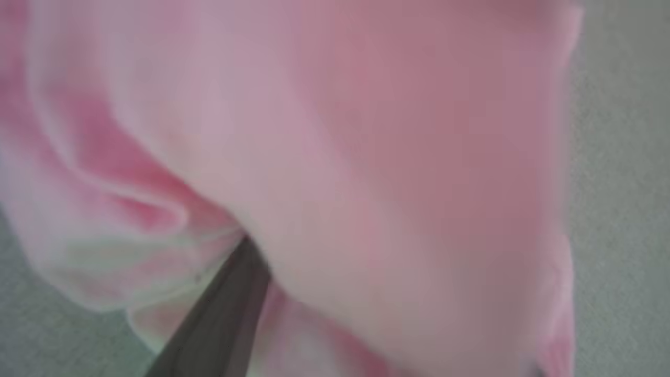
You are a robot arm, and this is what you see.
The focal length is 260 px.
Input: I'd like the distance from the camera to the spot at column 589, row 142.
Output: 11.1 centimetres
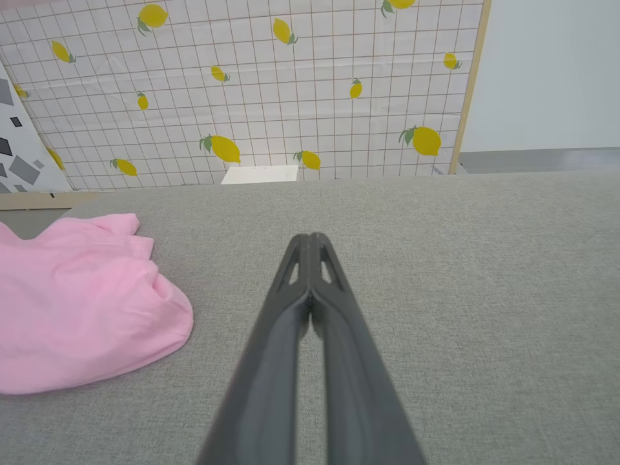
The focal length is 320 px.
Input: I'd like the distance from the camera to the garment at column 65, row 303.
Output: 21.5 centimetres
